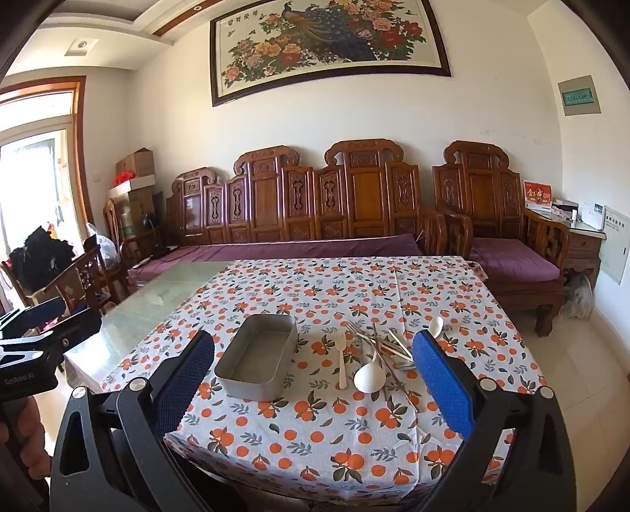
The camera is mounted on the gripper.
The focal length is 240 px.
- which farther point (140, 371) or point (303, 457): point (140, 371)
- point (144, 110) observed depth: 1.67 metres
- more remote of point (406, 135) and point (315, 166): point (315, 166)
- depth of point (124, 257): 1.52 metres
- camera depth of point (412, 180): 1.41 metres
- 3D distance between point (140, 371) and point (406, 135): 1.80 metres
